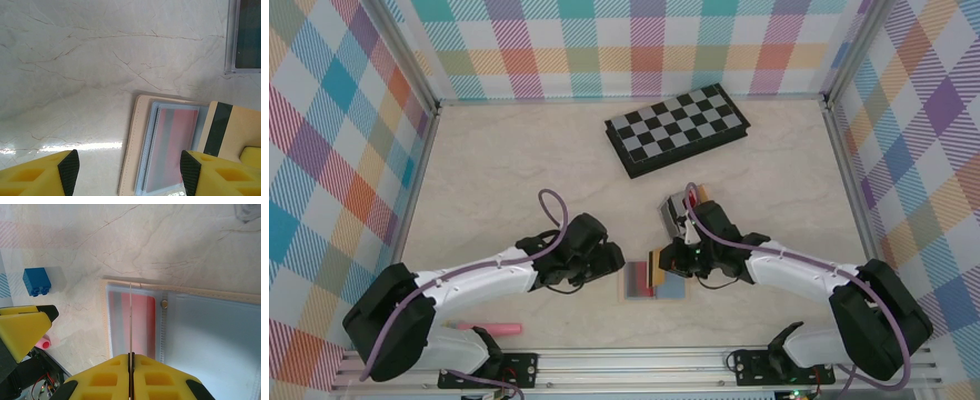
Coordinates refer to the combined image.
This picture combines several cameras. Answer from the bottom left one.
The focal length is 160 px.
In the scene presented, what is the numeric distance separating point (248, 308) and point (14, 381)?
0.44m

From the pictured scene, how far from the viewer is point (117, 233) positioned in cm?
15.1

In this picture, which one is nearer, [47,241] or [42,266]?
[47,241]

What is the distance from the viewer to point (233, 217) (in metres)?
0.09

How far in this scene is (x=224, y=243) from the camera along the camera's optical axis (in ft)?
0.31

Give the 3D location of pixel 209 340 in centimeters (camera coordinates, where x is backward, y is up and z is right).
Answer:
(-11.1, -2.6, 5.6)

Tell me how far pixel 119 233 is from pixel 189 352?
0.12 m

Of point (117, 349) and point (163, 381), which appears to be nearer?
point (163, 381)

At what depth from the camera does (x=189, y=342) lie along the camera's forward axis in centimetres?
12.2

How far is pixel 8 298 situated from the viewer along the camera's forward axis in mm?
593

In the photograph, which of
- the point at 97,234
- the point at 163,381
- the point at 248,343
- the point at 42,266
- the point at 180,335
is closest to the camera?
the point at 163,381

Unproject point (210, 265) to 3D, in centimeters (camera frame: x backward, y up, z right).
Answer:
(-10.3, 2.4, 5.3)

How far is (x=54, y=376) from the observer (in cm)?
37.1

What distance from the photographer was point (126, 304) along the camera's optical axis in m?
0.16

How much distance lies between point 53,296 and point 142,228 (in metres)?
0.22

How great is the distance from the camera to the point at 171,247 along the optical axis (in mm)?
118

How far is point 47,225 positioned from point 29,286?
0.342ft

